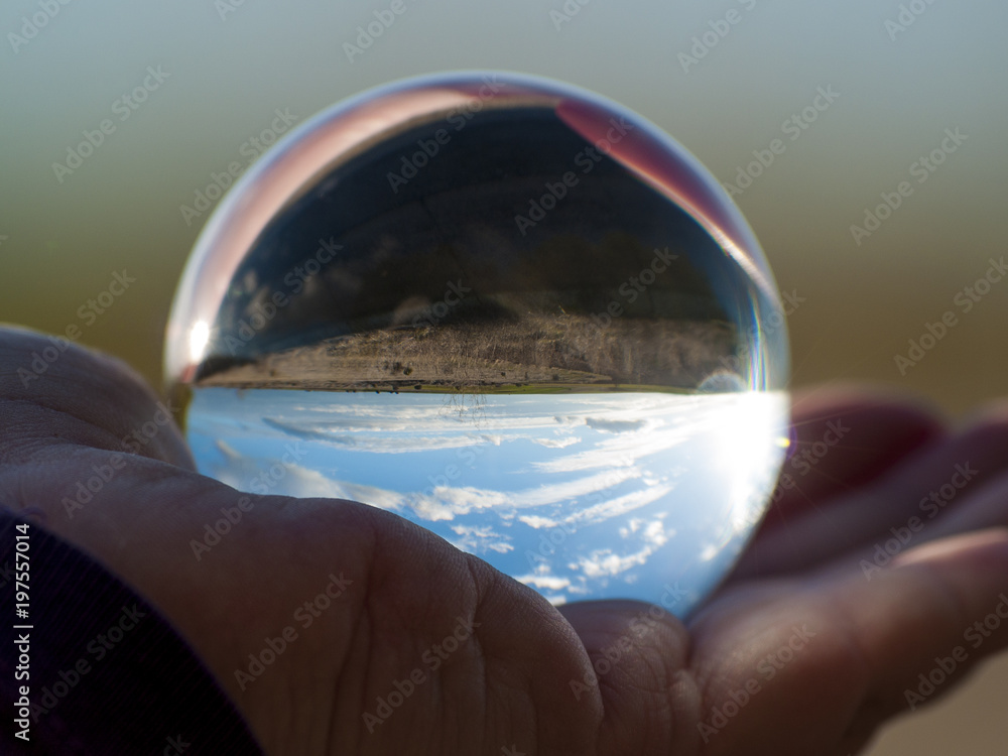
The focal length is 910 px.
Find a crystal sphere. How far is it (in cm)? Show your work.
Pixel: (493, 335)
Edges: (206, 234), (785, 441)
Span in pixels = sqrt((785 - 206)^2 + (441 - 234)^2) = 615 px
True span ≈ 7.9 cm
Distance from the camera = focal length * true span / span in pixels = 910 * 7.9 / 615 = 11.7 cm
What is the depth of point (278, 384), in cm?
11.5
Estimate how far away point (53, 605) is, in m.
0.087
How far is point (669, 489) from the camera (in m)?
0.119
